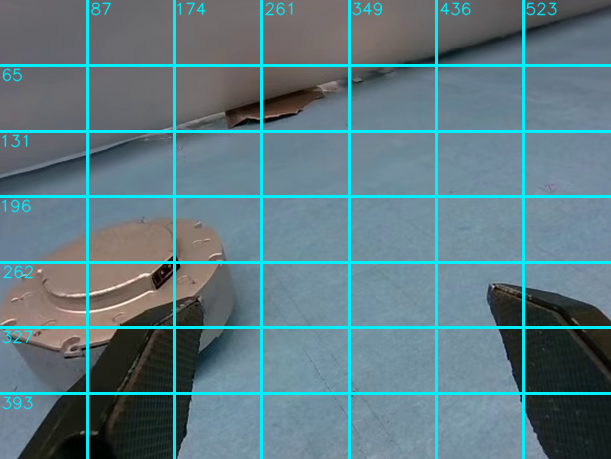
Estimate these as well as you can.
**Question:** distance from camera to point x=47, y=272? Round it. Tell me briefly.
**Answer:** 19 centimetres or so.

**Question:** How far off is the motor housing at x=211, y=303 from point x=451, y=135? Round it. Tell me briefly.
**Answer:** Somewhere around 27 centimetres.

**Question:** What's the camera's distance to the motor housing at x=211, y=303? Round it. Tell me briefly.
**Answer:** Its depth is about 19 centimetres.

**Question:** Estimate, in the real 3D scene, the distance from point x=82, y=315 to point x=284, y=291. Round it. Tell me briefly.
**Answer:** Straight line: 10 centimetres.

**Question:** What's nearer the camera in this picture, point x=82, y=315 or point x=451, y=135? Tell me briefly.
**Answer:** I'd say point x=82, y=315.

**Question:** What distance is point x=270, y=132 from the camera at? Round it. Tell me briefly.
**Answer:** I'd say 43 centimetres.

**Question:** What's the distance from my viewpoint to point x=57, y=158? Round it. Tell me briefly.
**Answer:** The camera is 43 centimetres from point x=57, y=158.

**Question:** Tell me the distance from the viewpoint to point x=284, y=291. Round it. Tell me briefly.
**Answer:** Approximately 23 centimetres.

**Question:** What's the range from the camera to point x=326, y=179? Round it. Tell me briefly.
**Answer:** 33 centimetres or so.

